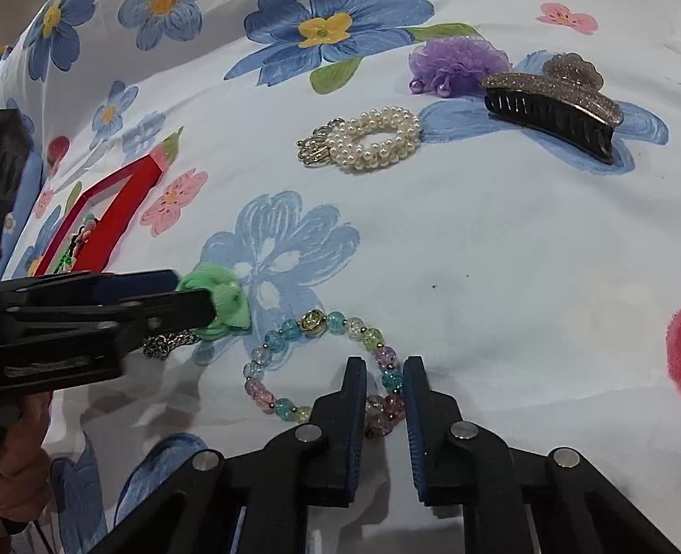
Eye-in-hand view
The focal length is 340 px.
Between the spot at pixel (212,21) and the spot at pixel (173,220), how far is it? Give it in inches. About 15.2 inches, straight-line.
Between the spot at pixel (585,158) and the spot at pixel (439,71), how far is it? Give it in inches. About 5.1 inches, straight-line.
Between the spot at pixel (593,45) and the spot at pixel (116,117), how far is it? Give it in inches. About 28.5 inches, straight-line.
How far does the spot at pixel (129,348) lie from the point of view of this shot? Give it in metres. Around 0.113 metres.
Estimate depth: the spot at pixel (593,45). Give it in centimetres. I'd estimate 21.4 centimetres.
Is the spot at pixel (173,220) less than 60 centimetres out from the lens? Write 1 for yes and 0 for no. 1
